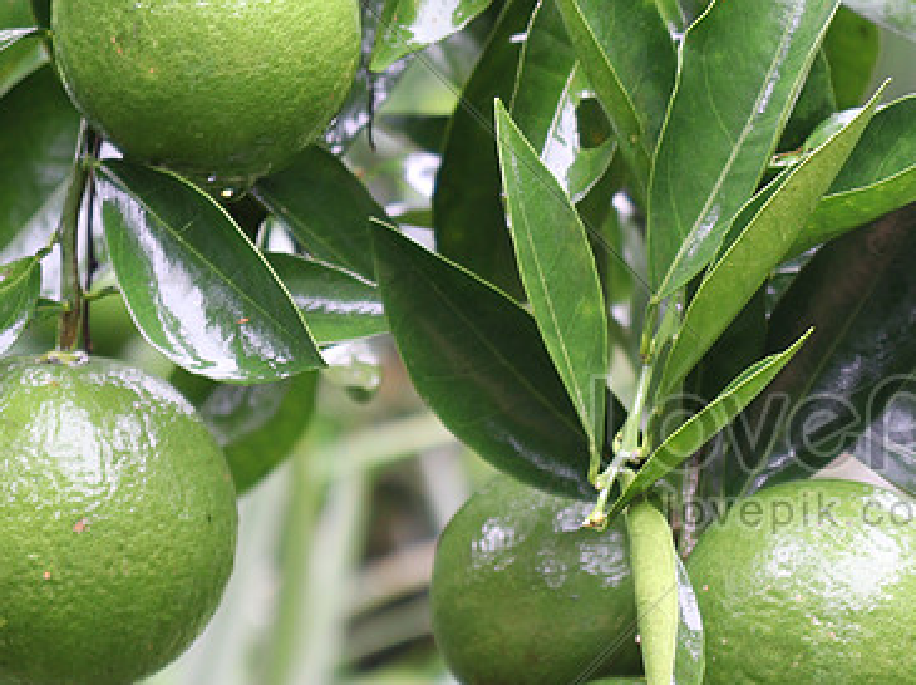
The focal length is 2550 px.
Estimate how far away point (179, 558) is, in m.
0.476
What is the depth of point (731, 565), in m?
0.473
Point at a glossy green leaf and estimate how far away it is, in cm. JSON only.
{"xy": [744, 81], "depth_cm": 45.6}
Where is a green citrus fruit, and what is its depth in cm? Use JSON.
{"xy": [61, 525], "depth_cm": 46.4}
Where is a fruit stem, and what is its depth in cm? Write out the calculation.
Location: (74, 249)
Opposite edges: (69, 352), (86, 124)
Size in pixels = sqrt((86 - 69)^2 + (352 - 124)^2) = 229 px
Real size ≈ 4.4 cm
Distance from the camera = focal length * real size / size in pixels = 2550 * 4.4 / 229 = 49.0 cm
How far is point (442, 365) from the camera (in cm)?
47.7
